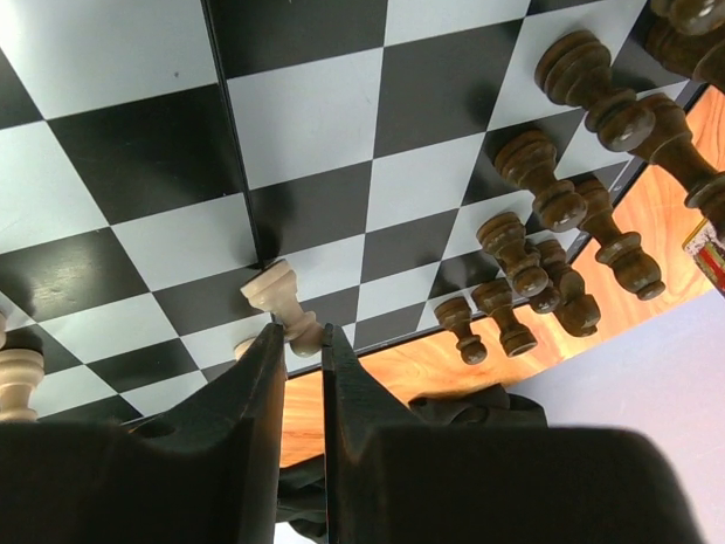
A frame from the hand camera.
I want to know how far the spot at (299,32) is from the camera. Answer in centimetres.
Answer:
Looks like 9.0 cm.
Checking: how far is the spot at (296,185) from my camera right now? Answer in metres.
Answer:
Looks like 0.124 m.
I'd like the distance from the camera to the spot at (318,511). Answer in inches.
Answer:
Somewhere near 19.3 in.
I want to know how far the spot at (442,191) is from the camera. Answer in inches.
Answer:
Close to 5.9 in.
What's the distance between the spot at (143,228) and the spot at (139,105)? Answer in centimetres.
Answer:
roughly 3.6 cm
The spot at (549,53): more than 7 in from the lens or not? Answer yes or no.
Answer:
no
